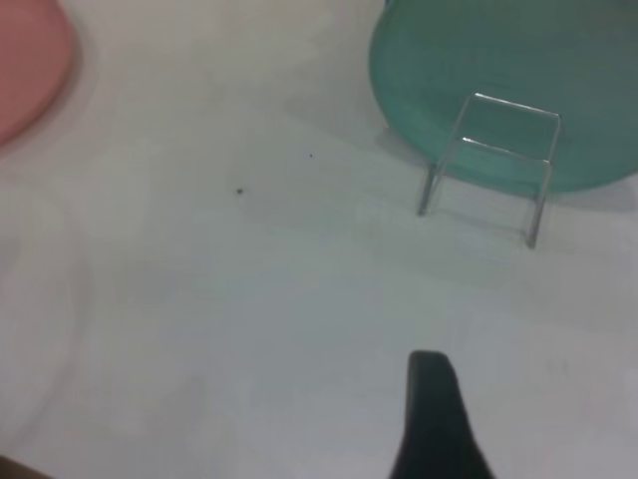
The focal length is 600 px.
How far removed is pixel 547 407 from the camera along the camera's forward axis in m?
0.41

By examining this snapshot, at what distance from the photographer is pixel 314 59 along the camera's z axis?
1.814ft

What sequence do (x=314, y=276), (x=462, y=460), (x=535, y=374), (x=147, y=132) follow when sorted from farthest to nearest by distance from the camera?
(x=147, y=132) > (x=314, y=276) > (x=535, y=374) > (x=462, y=460)

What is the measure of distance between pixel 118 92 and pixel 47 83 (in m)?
0.06

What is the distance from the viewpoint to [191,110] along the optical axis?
53.8 cm

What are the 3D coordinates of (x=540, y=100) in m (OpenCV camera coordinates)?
(0.159, -0.101, 0.429)

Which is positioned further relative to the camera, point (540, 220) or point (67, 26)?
point (67, 26)

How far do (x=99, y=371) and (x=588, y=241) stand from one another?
14.67 inches

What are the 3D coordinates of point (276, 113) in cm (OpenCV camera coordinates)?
(-3.2, -11.5, 53.0)

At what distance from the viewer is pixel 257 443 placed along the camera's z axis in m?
0.41

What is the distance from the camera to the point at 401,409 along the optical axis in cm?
41.4

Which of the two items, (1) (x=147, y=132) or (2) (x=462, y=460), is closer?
(2) (x=462, y=460)

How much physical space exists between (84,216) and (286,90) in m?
0.20

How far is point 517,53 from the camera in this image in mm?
405

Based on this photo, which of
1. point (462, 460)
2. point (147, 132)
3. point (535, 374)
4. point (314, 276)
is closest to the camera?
point (462, 460)

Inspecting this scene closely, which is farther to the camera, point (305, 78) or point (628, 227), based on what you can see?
point (305, 78)

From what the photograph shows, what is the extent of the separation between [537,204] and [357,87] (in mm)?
184

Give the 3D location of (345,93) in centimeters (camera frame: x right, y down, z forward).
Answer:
(2.8, -13.3, 53.3)

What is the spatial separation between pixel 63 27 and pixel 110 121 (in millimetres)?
115

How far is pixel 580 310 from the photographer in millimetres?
434

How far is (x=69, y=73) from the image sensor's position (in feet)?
1.86

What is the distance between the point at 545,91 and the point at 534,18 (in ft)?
0.19

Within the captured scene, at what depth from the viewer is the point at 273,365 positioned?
434 millimetres
